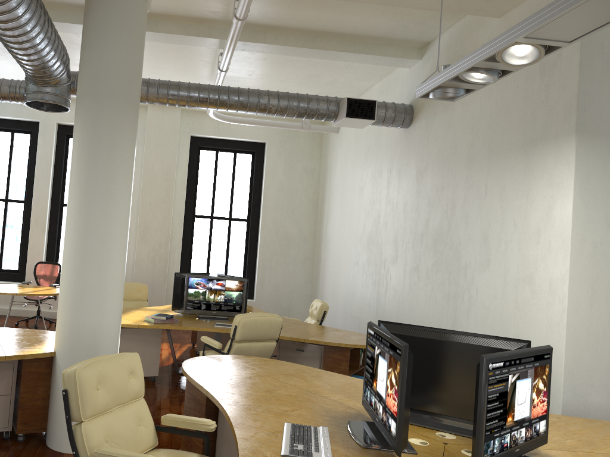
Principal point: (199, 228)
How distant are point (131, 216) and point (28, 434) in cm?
665

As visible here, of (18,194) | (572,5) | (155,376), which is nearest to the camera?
(572,5)

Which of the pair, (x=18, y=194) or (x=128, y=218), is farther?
(x=18, y=194)

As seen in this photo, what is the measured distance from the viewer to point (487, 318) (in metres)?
5.01

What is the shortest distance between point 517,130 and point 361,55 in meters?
2.56

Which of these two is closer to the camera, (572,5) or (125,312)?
(572,5)

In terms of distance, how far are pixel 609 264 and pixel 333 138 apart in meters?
6.53

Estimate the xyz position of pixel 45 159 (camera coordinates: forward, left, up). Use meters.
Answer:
(10.65, 3.10, 1.39)

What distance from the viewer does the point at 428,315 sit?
6118mm

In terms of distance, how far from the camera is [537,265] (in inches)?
173

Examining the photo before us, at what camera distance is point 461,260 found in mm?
5516

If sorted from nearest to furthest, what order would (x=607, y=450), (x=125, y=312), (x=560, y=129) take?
1. (x=607, y=450)
2. (x=560, y=129)
3. (x=125, y=312)

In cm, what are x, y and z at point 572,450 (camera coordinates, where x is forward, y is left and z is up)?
(279, -197, -118)

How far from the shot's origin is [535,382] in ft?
8.51

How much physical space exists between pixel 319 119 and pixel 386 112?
2.81 ft

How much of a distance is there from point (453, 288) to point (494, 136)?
5.34ft

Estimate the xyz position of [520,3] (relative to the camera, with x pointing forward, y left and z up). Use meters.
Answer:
(4.89, -2.97, 2.08)

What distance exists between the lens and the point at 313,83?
8501 millimetres

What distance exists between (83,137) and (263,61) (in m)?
4.37

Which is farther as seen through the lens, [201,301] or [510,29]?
[201,301]

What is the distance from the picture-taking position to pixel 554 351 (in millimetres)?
4132

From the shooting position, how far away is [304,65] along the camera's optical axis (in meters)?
7.74

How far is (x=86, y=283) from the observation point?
4089mm
